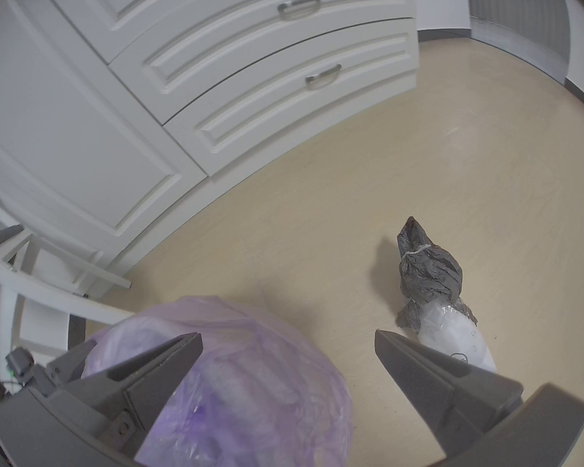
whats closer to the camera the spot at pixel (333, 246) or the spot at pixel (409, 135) spot at pixel (333, 246)
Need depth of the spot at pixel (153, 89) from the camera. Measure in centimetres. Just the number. 27
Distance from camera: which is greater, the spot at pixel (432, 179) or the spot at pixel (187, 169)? spot at pixel (187, 169)
